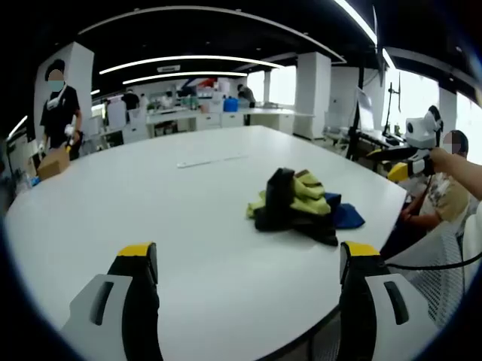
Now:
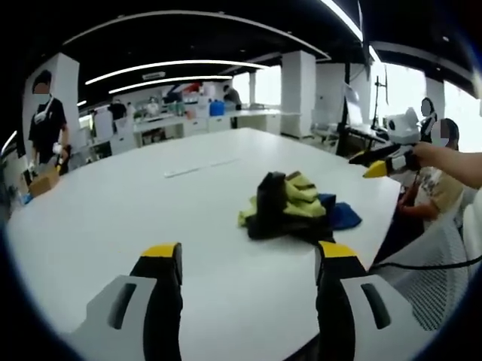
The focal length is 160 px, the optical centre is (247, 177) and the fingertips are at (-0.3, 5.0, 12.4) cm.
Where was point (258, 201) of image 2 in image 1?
[267, 195]
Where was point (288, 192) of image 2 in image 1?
[296, 188]
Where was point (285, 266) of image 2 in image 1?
[290, 260]
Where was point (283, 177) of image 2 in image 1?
[292, 173]
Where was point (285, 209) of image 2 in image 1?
[292, 204]
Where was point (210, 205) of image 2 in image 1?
[220, 197]
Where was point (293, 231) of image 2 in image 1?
[298, 226]
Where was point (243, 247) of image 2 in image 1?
[250, 238]
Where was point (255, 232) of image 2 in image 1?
[262, 225]
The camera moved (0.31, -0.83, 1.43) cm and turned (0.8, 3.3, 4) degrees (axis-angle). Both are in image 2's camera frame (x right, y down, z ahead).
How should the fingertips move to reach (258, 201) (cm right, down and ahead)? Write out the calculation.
In image 1: (267, 195)
Lens distortion: small
With the camera's turn undone = (267, 195) rotated by (-0.8, -3.3, -4) degrees = (259, 196)
Parallax in y = 196 - 201 = -5 px, too small to triangulate
Depth ≈ 28.7 cm
Right of the camera ≈ 2.0 cm
Down from the camera ≈ 4.5 cm
Offset = (right, down, depth) - fingertips = (2.0, 4.5, 28.7) - (-0.3, 5.0, 12.4) = (2.3, -0.5, 16.3) cm
Between the fingers? no
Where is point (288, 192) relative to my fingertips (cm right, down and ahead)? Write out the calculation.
In image 1: (296, 188)
Lens distortion: small
With the camera's turn undone = (296, 188) rotated by (-0.8, -3.3, -4) degrees = (287, 187)
Parallax in y = 187 - 192 = -5 px, too small to triangulate
Depth ≈ 29.6 cm
Right of the camera ≈ 7.8 cm
Down from the camera ≈ 2.8 cm
Offset = (right, down, depth) - fingertips = (7.8, 2.8, 29.6) - (-0.3, 5.0, 12.4) = (8.1, -2.2, 17.2) cm
Between the fingers? no
